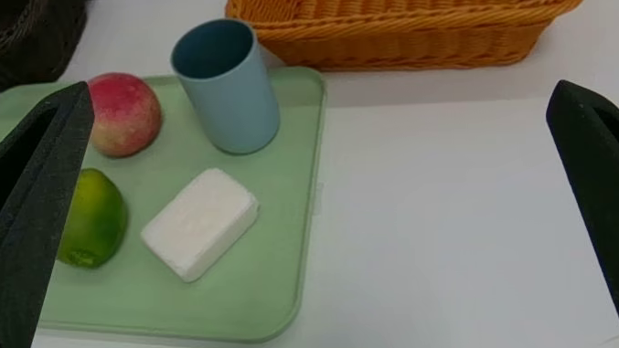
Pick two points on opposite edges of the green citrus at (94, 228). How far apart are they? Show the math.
Physical size ≈ 7.2 cm
Opposite edges: (83, 267), (109, 179)
Size in the image = √((109 - 83)² + (267 - 179)²) = 92 px
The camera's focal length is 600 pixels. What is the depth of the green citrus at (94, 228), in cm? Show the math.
Depth = focal length · physical size / size in the image = 600 · 7.2 / 92 = 47.0 cm
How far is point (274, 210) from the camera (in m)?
0.480
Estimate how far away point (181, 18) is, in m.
0.679
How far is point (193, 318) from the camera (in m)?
0.437
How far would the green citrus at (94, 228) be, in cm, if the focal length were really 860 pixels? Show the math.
Depth = focal length · physical size / size in the image = 860 · 7.2 / 92 = 67.3 cm
